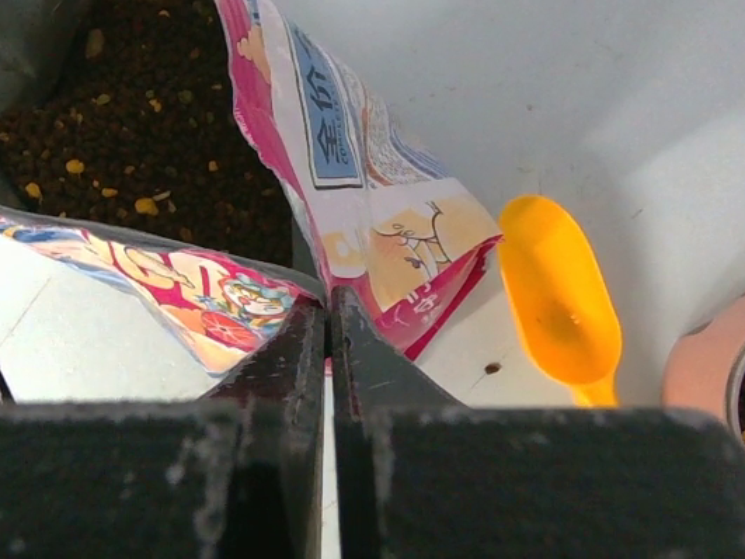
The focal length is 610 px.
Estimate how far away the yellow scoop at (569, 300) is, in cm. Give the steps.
Physical size ≈ 5.8 cm
Opposite edges: (517, 320), (605, 287)
Size in pixels = √((605 - 517)² + (320 - 287)²) = 94 px
Distance from the camera = focal length × physical size / size in pixels = 610 × 5.8 / 94 = 37.6 cm
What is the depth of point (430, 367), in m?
0.423
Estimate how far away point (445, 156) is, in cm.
44.7
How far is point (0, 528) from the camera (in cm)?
3.0
